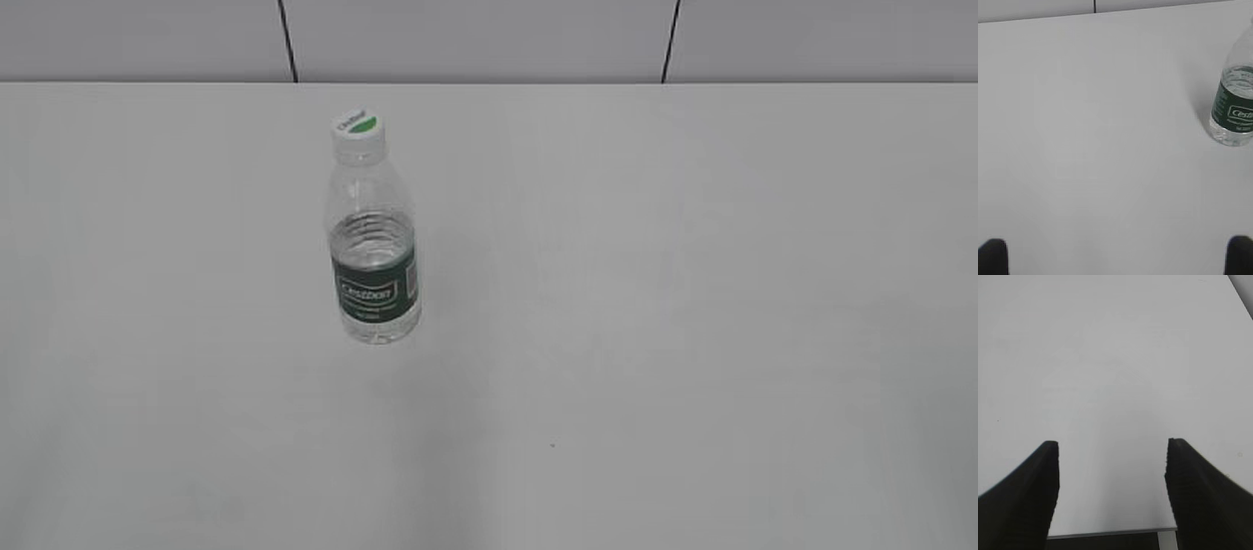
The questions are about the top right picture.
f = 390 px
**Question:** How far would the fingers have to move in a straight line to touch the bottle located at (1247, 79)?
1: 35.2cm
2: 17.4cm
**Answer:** 1

